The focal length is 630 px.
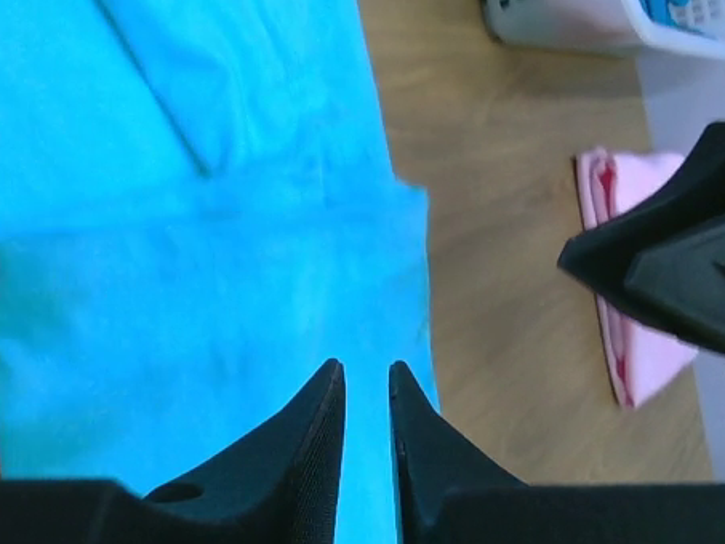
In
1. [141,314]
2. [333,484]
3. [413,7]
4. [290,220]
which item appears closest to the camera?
[333,484]

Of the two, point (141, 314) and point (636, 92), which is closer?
point (141, 314)

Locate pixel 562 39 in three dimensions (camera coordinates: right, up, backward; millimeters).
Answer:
(128, 148, -398)

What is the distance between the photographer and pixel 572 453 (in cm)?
43.2

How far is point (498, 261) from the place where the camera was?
38.9 centimetres

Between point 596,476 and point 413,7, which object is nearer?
point 413,7

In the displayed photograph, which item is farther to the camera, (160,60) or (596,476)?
(596,476)

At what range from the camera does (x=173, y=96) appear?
22.8 centimetres

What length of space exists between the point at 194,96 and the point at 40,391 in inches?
4.46

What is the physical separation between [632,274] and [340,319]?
11.9cm

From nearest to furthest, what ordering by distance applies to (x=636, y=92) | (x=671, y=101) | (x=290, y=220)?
(x=290, y=220)
(x=636, y=92)
(x=671, y=101)

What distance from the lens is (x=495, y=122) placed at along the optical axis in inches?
15.87

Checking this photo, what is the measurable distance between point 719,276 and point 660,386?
1.131ft

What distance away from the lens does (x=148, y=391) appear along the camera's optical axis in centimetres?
20.5

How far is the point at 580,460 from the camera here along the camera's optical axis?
0.44 metres

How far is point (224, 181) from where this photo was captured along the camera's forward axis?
23.7 cm

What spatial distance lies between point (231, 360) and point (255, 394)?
1.7 centimetres

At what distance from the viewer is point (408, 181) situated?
1.098 feet

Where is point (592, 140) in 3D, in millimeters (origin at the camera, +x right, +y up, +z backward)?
(190, 109, -511)

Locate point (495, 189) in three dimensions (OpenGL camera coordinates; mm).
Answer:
(84, 52, -394)

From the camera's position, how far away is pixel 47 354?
18.5 centimetres

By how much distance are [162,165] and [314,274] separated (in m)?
0.07

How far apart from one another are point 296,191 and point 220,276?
0.163 feet
